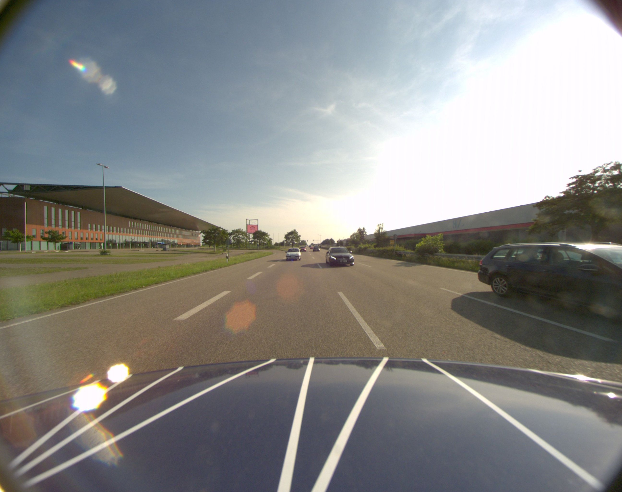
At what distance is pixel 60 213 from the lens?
255ft

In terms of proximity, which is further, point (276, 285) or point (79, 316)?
point (276, 285)

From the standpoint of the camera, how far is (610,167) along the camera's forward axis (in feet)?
75.9

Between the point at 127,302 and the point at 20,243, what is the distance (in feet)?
337

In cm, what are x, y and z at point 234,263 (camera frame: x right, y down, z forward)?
(-744, 144, 2094)

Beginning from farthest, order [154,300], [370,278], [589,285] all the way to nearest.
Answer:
1. [370,278]
2. [154,300]
3. [589,285]

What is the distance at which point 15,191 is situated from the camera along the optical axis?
6813cm

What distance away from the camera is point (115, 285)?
34.6 feet

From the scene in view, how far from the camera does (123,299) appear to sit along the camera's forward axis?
757cm

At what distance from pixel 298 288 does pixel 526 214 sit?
169 ft

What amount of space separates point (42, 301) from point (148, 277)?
175 inches

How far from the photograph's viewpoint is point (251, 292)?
8.14 metres

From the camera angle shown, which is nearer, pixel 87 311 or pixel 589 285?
pixel 589 285

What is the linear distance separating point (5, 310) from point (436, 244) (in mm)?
20955

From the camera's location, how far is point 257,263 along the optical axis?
22.6 meters

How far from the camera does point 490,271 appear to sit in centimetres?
621

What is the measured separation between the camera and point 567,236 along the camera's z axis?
42026 millimetres

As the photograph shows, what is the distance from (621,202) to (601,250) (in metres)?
19.4

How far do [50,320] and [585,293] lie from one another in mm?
12354

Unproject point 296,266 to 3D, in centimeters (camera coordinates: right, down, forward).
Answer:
(-134, 148, 1810)

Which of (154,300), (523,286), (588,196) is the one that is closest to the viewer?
(523,286)

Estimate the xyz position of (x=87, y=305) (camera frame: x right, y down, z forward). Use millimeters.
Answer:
(-6971, 1768, 6776)
